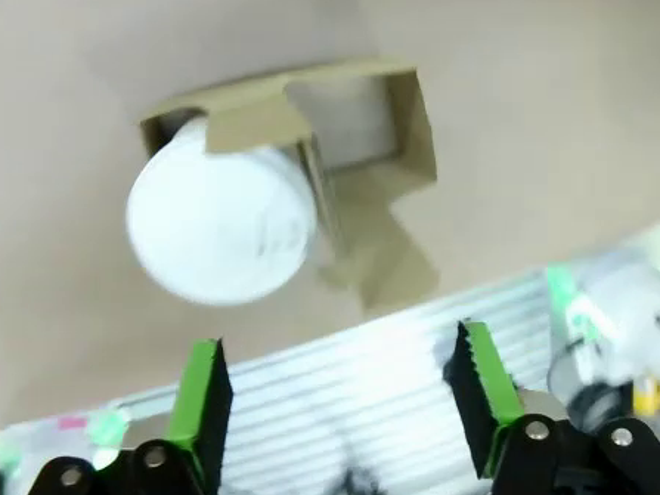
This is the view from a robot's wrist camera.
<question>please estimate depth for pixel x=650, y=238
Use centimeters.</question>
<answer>70.6</answer>
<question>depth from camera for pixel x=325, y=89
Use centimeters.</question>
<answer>40.6</answer>
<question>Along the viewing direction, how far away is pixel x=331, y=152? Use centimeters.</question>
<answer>42.7</answer>
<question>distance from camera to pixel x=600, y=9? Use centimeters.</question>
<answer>41.8</answer>
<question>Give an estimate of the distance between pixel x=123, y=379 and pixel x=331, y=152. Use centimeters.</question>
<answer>28.5</answer>
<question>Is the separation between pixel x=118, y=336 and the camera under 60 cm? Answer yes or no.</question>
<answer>Yes</answer>
